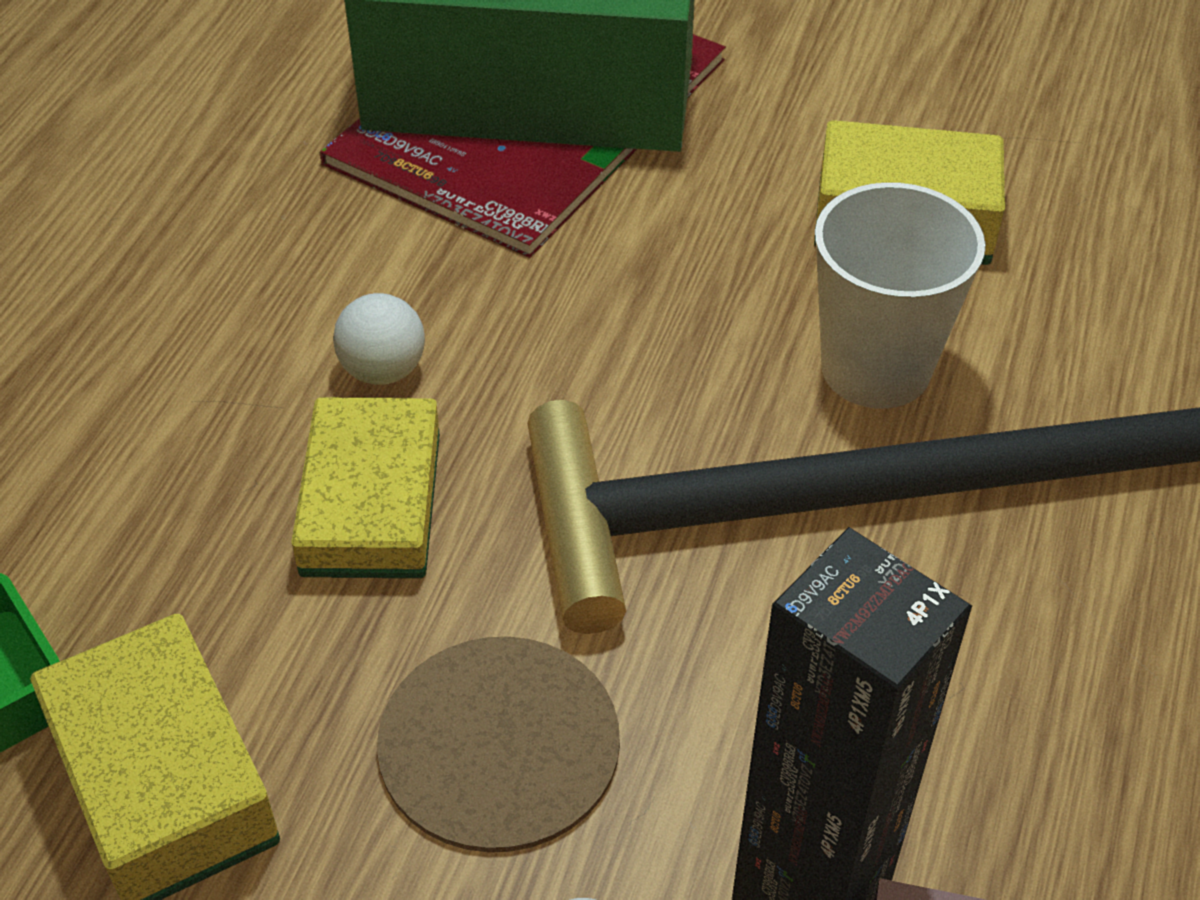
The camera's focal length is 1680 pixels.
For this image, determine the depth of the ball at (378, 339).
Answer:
Around 76.8 cm
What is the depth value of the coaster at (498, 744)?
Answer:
Around 66.6 cm
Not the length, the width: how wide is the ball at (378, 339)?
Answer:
Around 4.2 cm
